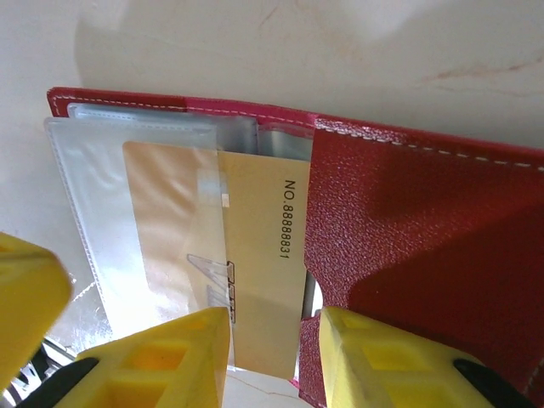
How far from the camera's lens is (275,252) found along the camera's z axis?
9.5 centimetres

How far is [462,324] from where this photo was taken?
0.251 feet

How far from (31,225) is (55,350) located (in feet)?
0.476

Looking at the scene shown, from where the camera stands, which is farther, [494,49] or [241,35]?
[241,35]

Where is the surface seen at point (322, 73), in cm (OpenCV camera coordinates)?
(1.2, -3.0, 7.7)

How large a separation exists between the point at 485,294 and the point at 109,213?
0.358 feet

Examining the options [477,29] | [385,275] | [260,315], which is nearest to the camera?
[477,29]

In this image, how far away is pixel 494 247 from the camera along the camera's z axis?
0.220 feet

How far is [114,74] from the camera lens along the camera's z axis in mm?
108

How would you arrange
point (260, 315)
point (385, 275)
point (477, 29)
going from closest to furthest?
1. point (477, 29)
2. point (385, 275)
3. point (260, 315)

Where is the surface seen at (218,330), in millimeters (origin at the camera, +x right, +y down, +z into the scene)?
(-12, 29, 78)

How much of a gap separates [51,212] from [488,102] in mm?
190

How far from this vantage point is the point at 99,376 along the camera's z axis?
0.058m

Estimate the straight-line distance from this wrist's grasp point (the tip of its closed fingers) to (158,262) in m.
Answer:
0.046

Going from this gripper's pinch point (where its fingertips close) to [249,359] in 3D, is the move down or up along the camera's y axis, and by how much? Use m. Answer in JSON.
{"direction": "down", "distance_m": 0.023}

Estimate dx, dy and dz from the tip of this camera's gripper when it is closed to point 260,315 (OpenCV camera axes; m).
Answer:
(-0.005, 0.003, 0.015)

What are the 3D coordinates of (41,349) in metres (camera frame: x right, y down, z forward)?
(-0.200, 0.127, 0.288)

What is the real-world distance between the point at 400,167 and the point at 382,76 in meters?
0.020

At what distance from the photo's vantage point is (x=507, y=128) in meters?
0.065

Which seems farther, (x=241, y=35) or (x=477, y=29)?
(x=241, y=35)

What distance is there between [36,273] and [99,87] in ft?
0.211

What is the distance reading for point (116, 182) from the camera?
10.2cm

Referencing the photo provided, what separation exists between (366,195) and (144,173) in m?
0.062

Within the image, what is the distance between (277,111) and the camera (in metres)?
0.083

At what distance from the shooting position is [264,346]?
0.378 ft

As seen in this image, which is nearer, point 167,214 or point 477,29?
point 477,29

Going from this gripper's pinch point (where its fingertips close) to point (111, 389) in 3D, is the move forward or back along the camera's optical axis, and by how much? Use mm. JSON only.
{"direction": "back", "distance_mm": 36}
